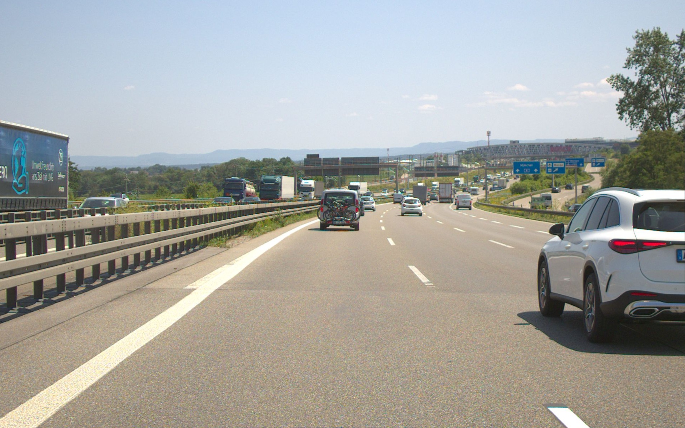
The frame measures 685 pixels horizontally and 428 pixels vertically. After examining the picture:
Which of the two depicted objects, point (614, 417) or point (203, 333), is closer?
point (614, 417)

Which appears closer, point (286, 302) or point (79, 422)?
point (79, 422)

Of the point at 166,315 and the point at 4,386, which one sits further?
the point at 166,315

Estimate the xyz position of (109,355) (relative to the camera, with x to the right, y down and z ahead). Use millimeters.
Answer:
(-2157, 1358, 11428)

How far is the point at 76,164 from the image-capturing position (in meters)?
52.6

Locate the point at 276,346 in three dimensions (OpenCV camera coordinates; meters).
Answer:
(-0.63, 1.36, 12.22)

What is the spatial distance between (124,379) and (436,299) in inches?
333

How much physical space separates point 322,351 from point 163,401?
10.3 ft

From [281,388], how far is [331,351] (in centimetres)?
220

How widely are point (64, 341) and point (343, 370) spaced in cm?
344

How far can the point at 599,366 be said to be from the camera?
36.6 feet

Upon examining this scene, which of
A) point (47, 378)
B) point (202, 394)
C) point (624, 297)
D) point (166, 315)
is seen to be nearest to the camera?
point (202, 394)

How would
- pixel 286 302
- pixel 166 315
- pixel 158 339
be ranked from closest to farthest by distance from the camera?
pixel 158 339
pixel 166 315
pixel 286 302

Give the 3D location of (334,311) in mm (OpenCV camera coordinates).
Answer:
(-71, 1335, 16184)

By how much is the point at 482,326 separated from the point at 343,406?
5.77m

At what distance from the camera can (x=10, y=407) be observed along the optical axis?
28.4ft

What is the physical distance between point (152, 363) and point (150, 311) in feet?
15.7

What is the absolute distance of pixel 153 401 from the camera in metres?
8.93

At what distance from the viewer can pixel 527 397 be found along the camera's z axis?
30.7 ft

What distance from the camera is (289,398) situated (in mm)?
9111

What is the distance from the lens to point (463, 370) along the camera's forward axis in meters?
10.7

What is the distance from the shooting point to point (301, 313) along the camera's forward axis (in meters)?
15.6

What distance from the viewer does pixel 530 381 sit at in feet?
33.5
